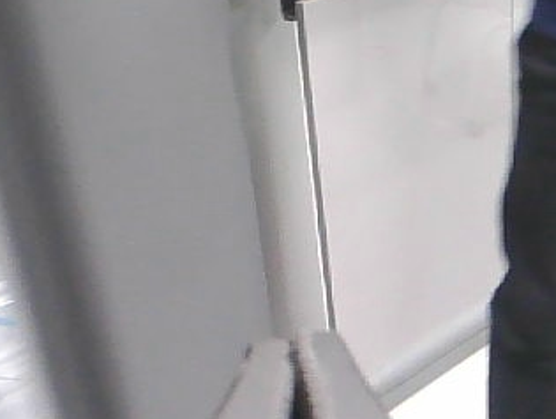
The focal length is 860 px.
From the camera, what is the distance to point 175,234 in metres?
0.890

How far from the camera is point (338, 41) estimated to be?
4.073 ft

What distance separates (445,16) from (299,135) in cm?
33.9

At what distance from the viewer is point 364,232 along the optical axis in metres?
1.396

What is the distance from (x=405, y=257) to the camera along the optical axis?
1483 mm

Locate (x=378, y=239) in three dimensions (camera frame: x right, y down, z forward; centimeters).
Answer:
(16.6, 4.9, 142.3)

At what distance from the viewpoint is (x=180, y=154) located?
2.848 feet

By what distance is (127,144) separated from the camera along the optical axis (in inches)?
32.18

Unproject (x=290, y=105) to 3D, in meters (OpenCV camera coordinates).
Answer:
(0.018, -0.150, 1.239)

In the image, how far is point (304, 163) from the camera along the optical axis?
128.0 cm

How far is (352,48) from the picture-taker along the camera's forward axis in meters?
1.263

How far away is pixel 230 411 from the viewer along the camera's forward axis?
93 millimetres

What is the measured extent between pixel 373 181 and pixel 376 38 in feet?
0.757

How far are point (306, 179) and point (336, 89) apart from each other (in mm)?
142

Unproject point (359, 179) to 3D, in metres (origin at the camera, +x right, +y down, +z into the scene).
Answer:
(0.128, -0.047, 1.354)
